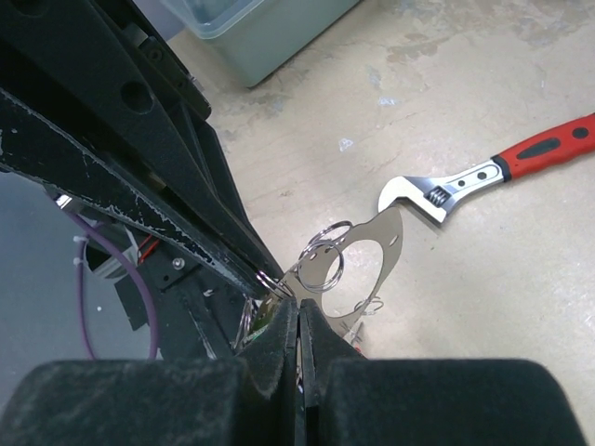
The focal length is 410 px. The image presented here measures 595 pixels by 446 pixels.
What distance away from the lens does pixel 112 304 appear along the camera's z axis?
46.3cm

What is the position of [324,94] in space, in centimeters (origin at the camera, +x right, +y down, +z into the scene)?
(3.4, -15.6, 49.2)

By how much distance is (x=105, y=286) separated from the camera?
47.5 cm

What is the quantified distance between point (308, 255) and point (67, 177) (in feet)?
0.30

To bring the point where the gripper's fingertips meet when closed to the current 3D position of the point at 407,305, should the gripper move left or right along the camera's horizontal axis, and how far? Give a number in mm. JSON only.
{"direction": "right", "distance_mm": 102}

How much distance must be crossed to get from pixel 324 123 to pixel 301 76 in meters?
0.08

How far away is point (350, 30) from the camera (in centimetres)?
51.8

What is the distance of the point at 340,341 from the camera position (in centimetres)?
9.4

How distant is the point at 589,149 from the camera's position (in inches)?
14.51

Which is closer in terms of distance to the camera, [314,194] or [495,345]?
[495,345]

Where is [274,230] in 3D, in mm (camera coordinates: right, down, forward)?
(-25, 9, 444)

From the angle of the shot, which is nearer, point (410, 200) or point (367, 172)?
point (410, 200)

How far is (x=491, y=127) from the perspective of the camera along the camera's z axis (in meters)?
0.41

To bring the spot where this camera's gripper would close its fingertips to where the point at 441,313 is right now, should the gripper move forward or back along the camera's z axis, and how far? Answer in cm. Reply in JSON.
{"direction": "forward", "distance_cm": 21.6}

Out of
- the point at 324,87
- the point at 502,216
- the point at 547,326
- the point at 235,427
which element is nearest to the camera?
the point at 235,427

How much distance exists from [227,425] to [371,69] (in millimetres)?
507

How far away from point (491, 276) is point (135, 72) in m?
0.34

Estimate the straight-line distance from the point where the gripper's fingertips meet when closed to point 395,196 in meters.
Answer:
0.28

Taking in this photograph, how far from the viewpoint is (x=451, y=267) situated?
1.234 ft

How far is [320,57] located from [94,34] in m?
0.45

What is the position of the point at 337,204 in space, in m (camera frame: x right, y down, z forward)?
(0.043, -0.019, 0.434)

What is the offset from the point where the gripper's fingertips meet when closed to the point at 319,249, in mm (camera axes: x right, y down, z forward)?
(8, -17, 23)

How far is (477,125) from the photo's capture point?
42.0cm

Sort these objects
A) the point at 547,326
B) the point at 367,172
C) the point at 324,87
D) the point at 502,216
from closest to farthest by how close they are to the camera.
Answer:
1. the point at 547,326
2. the point at 502,216
3. the point at 367,172
4. the point at 324,87

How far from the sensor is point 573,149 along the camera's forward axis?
0.37 m

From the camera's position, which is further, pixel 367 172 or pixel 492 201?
pixel 367 172
